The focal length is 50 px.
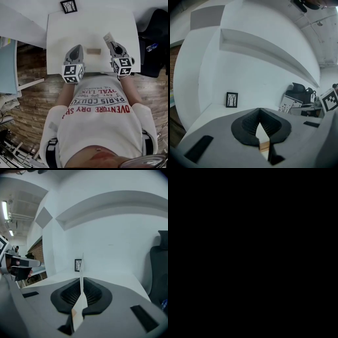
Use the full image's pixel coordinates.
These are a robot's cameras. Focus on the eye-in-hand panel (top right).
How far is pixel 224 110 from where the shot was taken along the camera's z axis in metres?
0.38

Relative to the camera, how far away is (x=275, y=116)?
6.3 cm

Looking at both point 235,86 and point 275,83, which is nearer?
point 235,86

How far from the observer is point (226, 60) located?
1.468ft

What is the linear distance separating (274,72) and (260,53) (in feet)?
1.00

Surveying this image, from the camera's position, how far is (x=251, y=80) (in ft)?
1.77

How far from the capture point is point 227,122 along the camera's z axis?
51mm

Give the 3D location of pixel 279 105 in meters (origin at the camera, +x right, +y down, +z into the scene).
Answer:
(0.391, 0.339, 0.688)

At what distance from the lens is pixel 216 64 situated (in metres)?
0.42

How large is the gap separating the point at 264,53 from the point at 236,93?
581 mm

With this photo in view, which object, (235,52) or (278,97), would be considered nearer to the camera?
(235,52)

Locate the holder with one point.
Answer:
(264, 144)

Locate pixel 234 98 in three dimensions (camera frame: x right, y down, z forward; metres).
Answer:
(-0.195, 0.147, 0.481)

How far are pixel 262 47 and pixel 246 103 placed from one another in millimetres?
688

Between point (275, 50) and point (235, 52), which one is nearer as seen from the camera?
point (235, 52)

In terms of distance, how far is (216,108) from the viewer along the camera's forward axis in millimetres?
373

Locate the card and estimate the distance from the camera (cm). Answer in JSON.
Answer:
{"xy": [290, 105], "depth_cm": 17.6}

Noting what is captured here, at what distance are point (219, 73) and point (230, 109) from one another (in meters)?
0.36

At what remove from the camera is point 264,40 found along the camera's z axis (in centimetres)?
38.5
